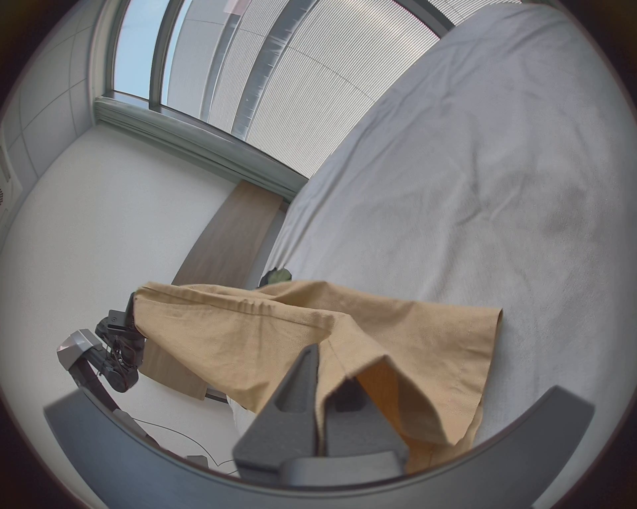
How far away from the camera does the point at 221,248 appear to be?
39.84 inches

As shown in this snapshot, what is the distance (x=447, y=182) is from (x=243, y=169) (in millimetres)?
1379

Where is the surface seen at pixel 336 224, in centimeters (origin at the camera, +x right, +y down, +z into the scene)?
(4.5, -7.3, 41.1)

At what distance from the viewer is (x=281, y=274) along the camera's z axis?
0.548m

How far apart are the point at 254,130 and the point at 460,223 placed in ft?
4.606

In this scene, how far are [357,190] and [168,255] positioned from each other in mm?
1139

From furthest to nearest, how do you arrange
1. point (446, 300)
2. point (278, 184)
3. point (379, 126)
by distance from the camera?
point (278, 184), point (379, 126), point (446, 300)

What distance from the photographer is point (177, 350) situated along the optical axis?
0.149 metres

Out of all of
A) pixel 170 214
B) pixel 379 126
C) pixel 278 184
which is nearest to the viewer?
pixel 379 126

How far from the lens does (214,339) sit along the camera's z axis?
0.171m

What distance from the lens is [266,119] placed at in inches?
38.21

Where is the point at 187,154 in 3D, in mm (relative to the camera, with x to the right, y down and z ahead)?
(-1076, -827, 1068)

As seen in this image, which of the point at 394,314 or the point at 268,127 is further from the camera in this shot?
the point at 268,127

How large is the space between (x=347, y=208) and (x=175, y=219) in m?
1.204

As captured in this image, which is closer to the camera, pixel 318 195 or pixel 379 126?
pixel 379 126

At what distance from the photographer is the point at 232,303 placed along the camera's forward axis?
0.642 feet

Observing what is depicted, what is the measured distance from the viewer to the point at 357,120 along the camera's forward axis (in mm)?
885

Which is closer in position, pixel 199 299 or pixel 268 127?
pixel 199 299

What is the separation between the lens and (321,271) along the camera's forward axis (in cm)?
37.8

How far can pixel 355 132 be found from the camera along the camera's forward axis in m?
0.686

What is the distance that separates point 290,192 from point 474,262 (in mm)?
1369

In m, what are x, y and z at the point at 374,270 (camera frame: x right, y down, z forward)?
(0.078, 0.022, 0.235)

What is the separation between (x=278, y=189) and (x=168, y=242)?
0.890 m
